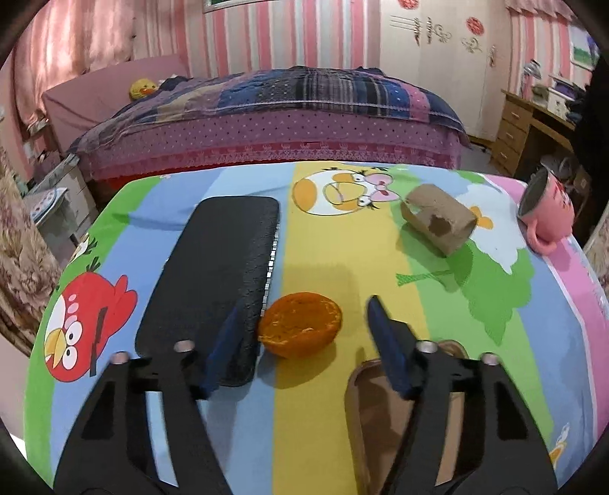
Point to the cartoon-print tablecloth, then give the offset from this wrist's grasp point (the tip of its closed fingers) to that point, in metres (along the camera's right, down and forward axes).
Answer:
(342, 247), offset (0.030, -0.031, 0.050)

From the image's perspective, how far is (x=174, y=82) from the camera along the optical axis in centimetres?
167.1

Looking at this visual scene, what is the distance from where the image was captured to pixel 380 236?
0.187 meters

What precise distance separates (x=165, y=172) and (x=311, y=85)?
0.768 m

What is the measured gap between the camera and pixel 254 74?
138.6 centimetres

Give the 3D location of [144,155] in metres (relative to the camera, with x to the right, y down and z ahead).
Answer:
(-0.764, -0.417, 0.881)

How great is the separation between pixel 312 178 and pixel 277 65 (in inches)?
107.28

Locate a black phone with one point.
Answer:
(217,281)

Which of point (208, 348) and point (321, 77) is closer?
point (208, 348)

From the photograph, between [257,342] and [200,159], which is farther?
[200,159]

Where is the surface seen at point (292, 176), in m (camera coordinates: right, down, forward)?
(-0.013, -0.070, 0.245)

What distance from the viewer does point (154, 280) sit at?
160 millimetres

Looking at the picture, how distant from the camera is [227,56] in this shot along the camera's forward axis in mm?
2009

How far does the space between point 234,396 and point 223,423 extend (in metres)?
0.018

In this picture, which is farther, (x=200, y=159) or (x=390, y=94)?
(x=200, y=159)

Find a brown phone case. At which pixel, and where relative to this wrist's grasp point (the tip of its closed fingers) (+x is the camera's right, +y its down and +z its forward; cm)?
[384,411], offset (4.2, 5.3, -3.6)

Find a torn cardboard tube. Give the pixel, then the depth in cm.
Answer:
[437, 222], 15.6 cm

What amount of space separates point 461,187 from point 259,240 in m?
0.248

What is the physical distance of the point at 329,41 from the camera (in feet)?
6.202

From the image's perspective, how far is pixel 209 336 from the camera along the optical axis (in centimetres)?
8.0

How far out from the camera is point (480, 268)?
6.26 inches
